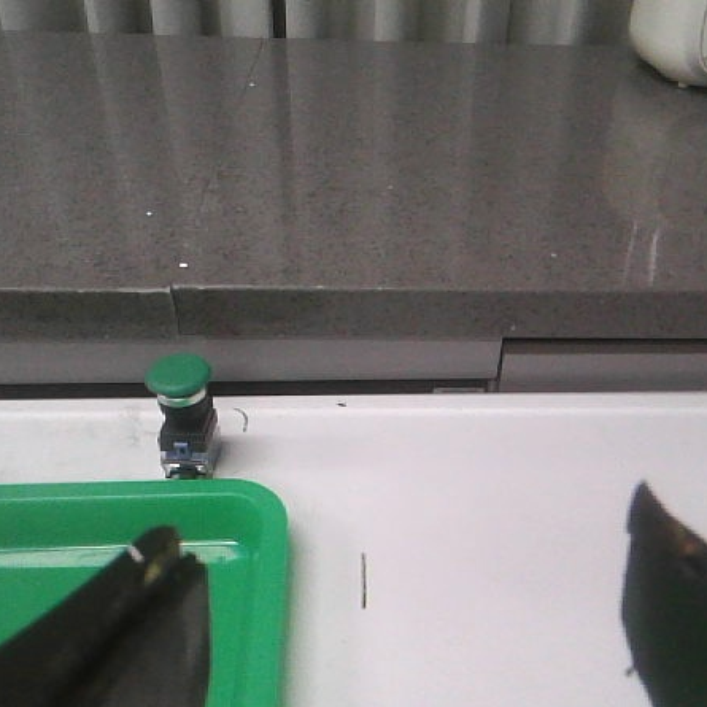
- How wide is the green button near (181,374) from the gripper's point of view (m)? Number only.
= 0.037
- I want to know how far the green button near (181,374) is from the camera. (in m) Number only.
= 0.472
